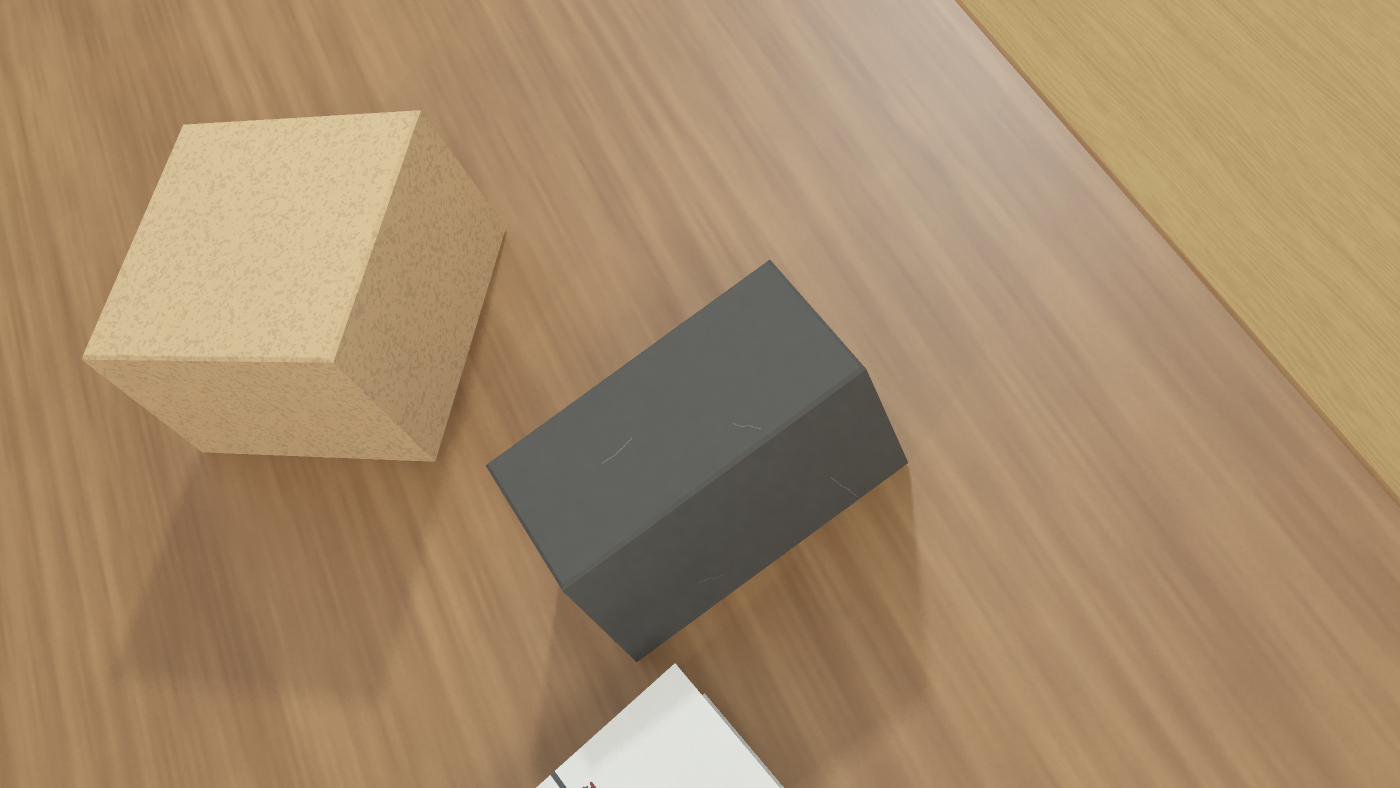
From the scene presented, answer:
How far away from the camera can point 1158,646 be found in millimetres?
294

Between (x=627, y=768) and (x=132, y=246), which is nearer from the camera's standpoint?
(x=627, y=768)

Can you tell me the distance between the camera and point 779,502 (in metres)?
0.313

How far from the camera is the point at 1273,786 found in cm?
27.5

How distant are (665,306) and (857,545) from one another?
86mm

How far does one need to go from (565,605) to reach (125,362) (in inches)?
4.76

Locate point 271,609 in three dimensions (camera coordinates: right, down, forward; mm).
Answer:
(-106, 53, 367)

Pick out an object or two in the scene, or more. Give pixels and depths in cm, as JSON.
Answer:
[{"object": "box", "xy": [303, 288], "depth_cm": 34.5}]

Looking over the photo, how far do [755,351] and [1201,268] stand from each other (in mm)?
903

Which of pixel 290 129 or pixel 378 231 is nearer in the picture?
pixel 378 231

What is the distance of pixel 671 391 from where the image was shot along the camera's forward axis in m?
0.307

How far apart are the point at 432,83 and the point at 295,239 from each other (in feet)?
0.350

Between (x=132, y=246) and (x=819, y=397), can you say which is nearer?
(x=819, y=397)

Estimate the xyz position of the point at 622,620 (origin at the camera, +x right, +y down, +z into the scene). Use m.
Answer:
(-0.016, 0.048, 0.312)

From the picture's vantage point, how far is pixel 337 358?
333 mm

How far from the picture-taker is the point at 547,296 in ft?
1.274

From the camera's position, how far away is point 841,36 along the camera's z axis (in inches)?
15.75

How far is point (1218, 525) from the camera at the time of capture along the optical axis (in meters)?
0.302
